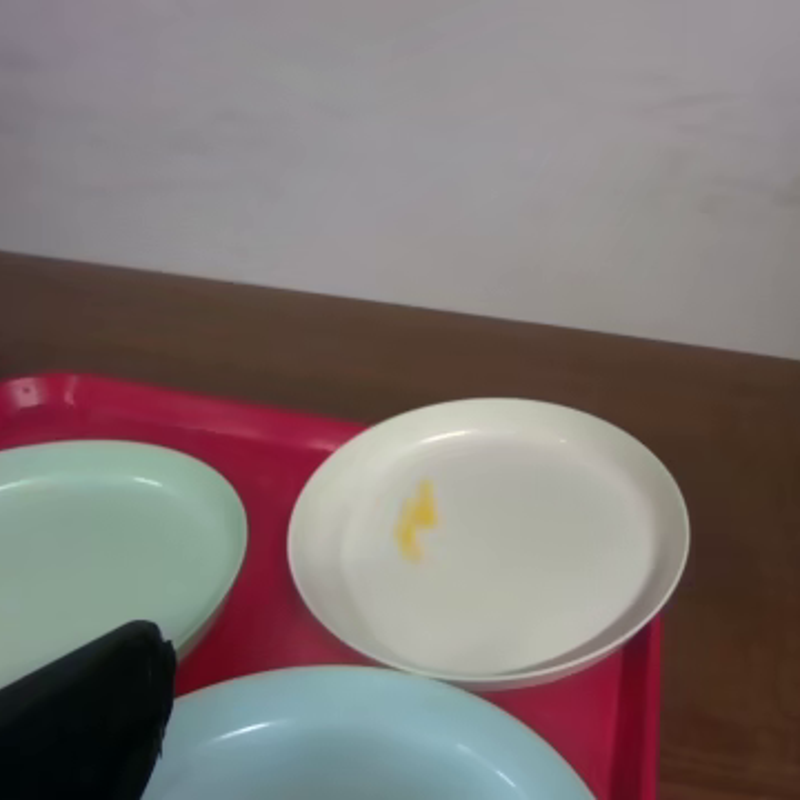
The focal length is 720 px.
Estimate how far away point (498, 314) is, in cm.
64.0
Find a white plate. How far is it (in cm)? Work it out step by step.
Location: (487, 536)
Edge pixels: (287, 542), (687, 542)
Size in pixels = 687 - 287 = 400 px
Real size ~ 18.4 cm
Depth = focal length * real size / size in pixels = 720 * 18.4 / 400 = 33.1 cm
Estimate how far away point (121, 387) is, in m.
0.45
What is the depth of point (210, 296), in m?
0.63
